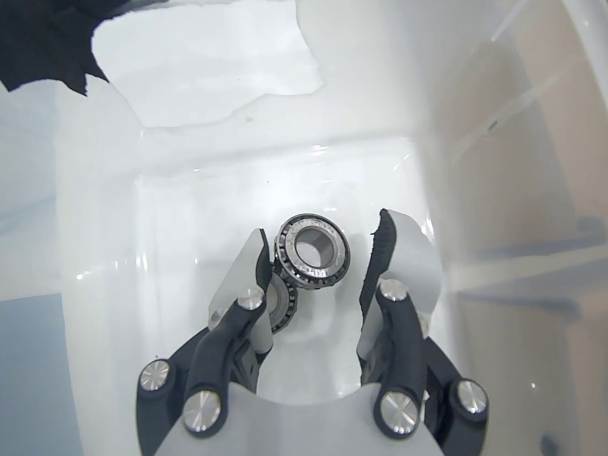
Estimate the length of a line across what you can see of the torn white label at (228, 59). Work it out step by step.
Physical size ≈ 6.9 cm
Edge pixels: (106, 76), (308, 48)
Size in pixels = √((308 − 106)² + (76 − 48)²) = 204 px
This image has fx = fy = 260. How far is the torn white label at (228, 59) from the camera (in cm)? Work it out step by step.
Depth = focal length × physical size / size in pixels = 260 × 6.9 / 204 = 8.8 cm
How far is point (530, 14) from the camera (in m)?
0.071
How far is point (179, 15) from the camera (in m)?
0.069
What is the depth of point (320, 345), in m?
0.141
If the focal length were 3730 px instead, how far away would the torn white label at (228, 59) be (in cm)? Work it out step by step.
Depth = focal length × physical size / size in pixels = 3730 × 6.9 / 204 = 126.2 cm
